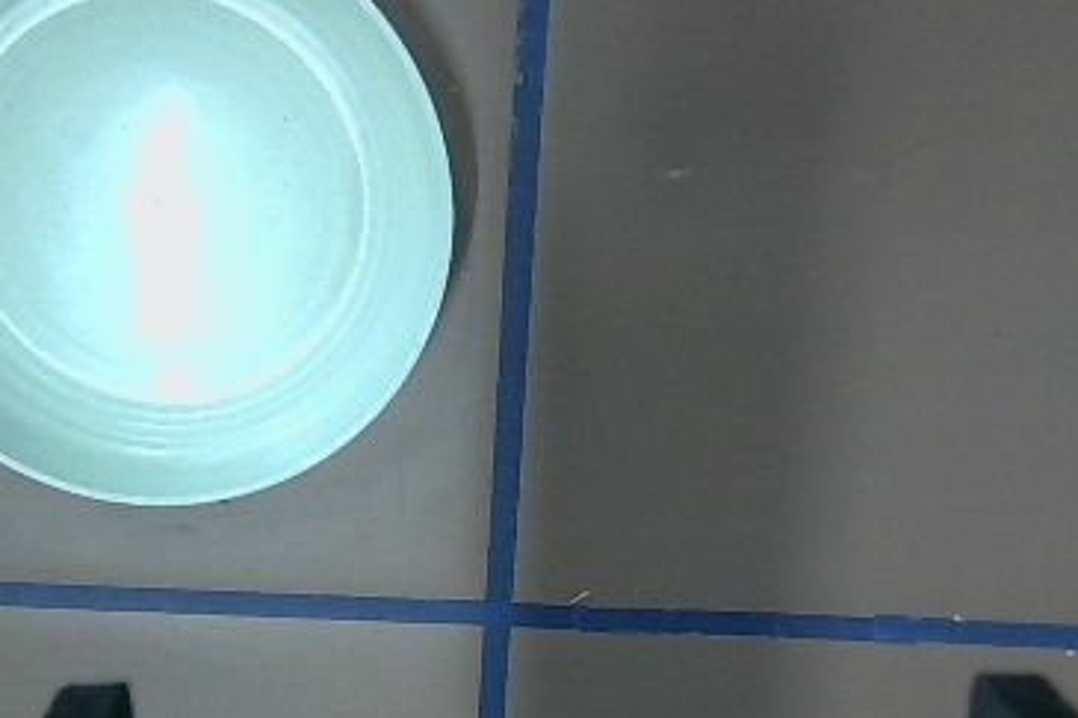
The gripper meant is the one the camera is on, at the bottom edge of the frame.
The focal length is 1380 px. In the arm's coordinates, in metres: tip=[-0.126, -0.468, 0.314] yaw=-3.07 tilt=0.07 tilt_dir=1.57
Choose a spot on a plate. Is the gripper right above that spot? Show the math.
Plate: pixel (146, 175)
Spot straight below the gripper: (508, 232)
Error right in the picture ≈ -0.118 m
Error up in the picture ≈ 0.022 m
Picture right, in the arm's axes = (cos(yaw), sin(yaw)) = (cos(-3.07), sin(-3.07)) = (-0.997, -0.072)
Picture up, in the arm's axes = (-sin(yaw), cos(yaw)) = (0.072, -0.997)
Move = error right × picture right + error up × picture up = -0.118 × (-0.997, -0.072) + 0.022 × (0.072, -0.997) = (0.119, -0.013) m
New position = tip + move = (-0.126, -0.468) + (0.119, -0.013) = (-0.007, -0.481) m
Length of the move = √(0.119² + (-0.013)²) = 0.120 m
Lined up (within 0.02 m)? 0.120 ≥ 0.02, so no
